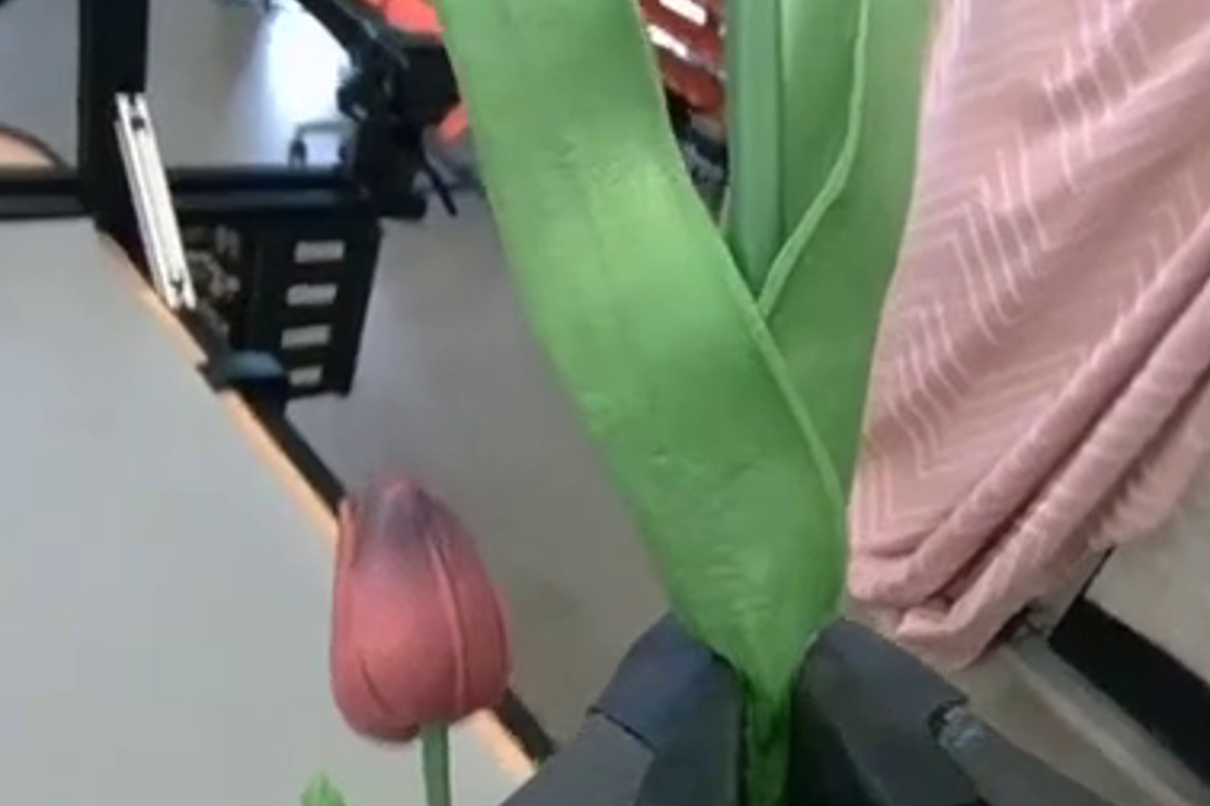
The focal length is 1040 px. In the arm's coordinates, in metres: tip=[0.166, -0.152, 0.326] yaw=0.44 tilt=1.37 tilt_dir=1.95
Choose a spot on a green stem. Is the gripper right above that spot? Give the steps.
Green stem: pixel (436, 730)
Where the gripper would land: (744, 645)
Gap right in the picture ≈ -0.027 m
Gap up in the picture ≈ 0.044 m (as if seen from straight overhead; perspective puts the point's pixel below the landing spot)
Picture right, in the arm's axes = (cos(yaw), sin(yaw)) = (cos(0.44), sin(0.44)) = (0.905, 0.426)
Picture up, in the arm's axes = (-sin(yaw), cos(yaw)) = (-0.426, 0.905)
Move = gap right × picture right + gap up × picture up = -0.027 × (0.905, 0.426) + 0.044 × (-0.426, 0.905) = (-0.043, 0.028) m
Goal = tip + move = (0.166, -0.152) + (-0.043, 0.028) = (0.123, -0.124) m
Distance to move = √((-0.043)² + 0.028²) = 0.051 m
Lined up (within 0.02 m)? 0.051 ≥ 0.02, so no
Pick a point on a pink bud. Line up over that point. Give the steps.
Pink bud: pixel (417, 650)
Where the gripper would land: (744, 645)
Gap right in the picture ≈ -0.033 m
Gap up in the picture ≈ 0.047 m
Picture right, in the arm's axes = (cos(yaw), sin(yaw)) = (cos(0.44), sin(0.44)) = (0.905, 0.426)
Picture up, in the arm's axes = (-sin(yaw), cos(yaw)) = (-0.426, 0.905)
Move = gap right × picture right + gap up × picture up = -0.033 × (0.905, 0.426) + 0.047 × (-0.426, 0.905) = (-0.050, 0.028) m
Goal = tip + move = (0.166, -0.152) + (-0.050, 0.028) = (0.116, -0.124) m
Distance to move = √((-0.050)² + 0.028²) = 0.057 m
Lined up to begin with (within 0.02 m)? 0.057 ≥ 0.02, so no
